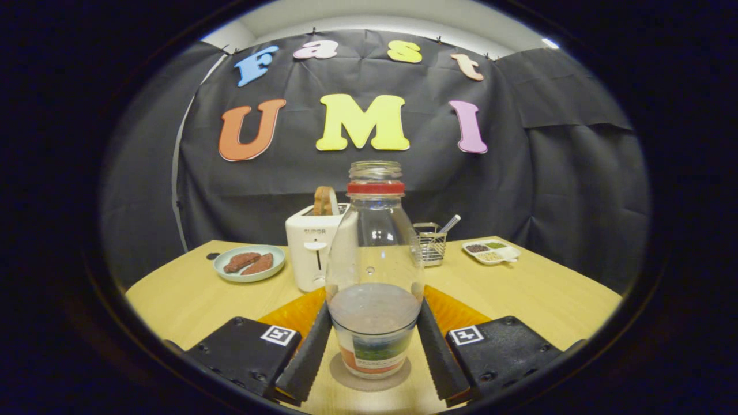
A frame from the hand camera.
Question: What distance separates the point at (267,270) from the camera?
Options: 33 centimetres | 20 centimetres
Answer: 33 centimetres

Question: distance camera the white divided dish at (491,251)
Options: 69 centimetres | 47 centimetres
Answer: 47 centimetres

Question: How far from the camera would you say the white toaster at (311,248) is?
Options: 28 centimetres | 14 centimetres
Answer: 28 centimetres

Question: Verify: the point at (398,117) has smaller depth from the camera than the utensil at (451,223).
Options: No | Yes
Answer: No

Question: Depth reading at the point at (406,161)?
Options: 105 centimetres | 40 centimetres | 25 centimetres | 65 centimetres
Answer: 65 centimetres

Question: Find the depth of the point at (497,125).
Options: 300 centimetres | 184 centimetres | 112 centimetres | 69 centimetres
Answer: 69 centimetres

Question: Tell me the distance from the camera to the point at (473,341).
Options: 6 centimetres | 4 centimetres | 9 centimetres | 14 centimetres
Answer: 6 centimetres

